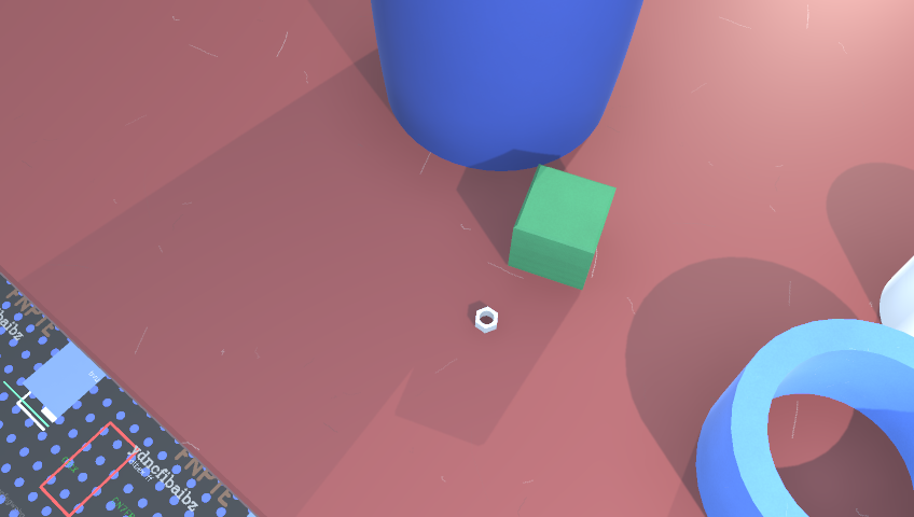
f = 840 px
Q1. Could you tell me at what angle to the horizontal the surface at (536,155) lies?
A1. Around 85 degrees.

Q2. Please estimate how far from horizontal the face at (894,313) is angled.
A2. Around 90 degrees.

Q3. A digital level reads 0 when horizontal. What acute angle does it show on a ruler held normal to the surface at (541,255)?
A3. Around 0 degrees.

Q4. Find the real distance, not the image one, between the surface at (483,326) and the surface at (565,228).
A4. Around 5.6 cm.

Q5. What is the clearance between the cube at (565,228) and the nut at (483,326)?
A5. Around 2.5 cm.

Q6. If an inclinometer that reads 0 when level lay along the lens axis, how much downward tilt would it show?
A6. Around 61 degrees.

